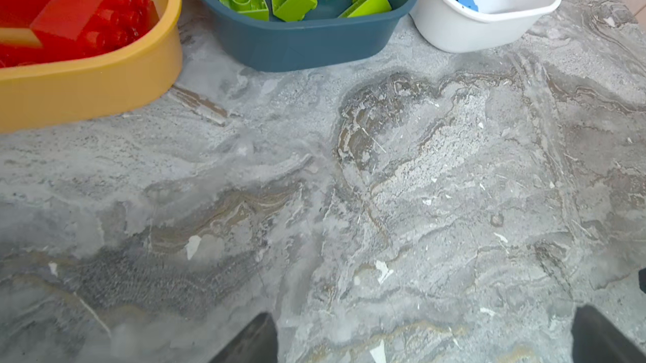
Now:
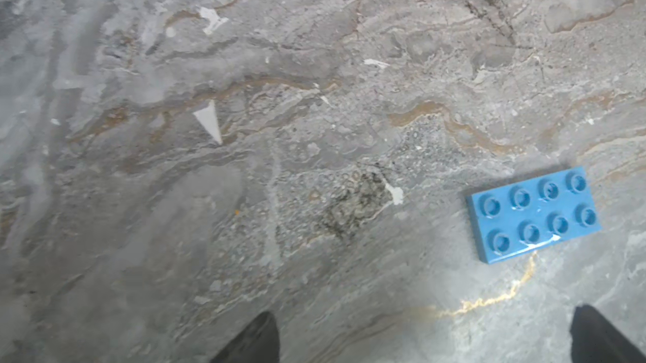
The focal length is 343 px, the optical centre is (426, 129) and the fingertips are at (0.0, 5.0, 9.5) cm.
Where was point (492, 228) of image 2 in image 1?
out of view
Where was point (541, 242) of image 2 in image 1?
out of view
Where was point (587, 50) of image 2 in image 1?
[617, 304]
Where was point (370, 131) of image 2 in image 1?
out of view
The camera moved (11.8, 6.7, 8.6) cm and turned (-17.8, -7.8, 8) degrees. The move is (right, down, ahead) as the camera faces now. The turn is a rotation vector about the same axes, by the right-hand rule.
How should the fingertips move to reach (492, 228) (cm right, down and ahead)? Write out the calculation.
Same point in image 1: out of view, so can't triangulate
Depth by eye ≈ 16.4 cm
Right of the camera ≈ 3.1 cm
Down from the camera ≈ 4.4 cm
Offset = (right, down, depth) - fingertips = (3.1, 4.4, 16.4) - (0.0, 5.0, 9.5) = (3.1, -0.6, 6.9) cm
If I closed now, would that point be between the fingertips? no
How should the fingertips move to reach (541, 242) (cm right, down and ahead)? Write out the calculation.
Same point in image 1: out of view, so can't triangulate
Depth by eye ≈ 16.7 cm
Right of the camera ≈ 5.6 cm
Down from the camera ≈ 5.2 cm
Offset = (right, down, depth) - fingertips = (5.6, 5.2, 16.7) - (0.0, 5.0, 9.5) = (5.6, 0.2, 7.2) cm
If I closed now, would that point be between the fingertips? no
